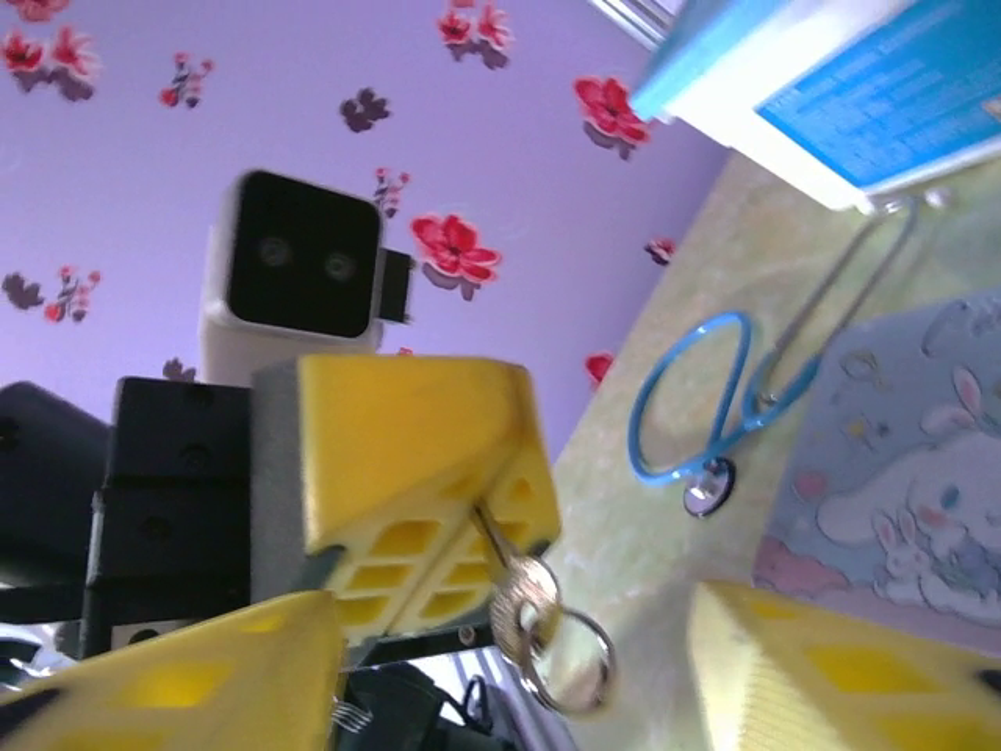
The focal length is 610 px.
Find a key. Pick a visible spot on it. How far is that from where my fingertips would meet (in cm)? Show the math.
Where the fingertips would meet: pixel (516, 615), depth ≈ 9.3 cm
Key: pixel (526, 606), depth ≈ 9.5 cm
Ahead = object depth − fingertip depth = 9.5 − 9.3 = 0.2 cm
Right of the fingertips ≈ 0.2 cm
Down from the fingertips ≈ -0.1 cm
Distance = √(ahead² + right² + down²) = √(0.2² + 0.2² + (-0.1)²) = 0.3 cm
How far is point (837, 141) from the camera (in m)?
0.388
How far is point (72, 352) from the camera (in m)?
0.643
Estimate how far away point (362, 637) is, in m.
0.118
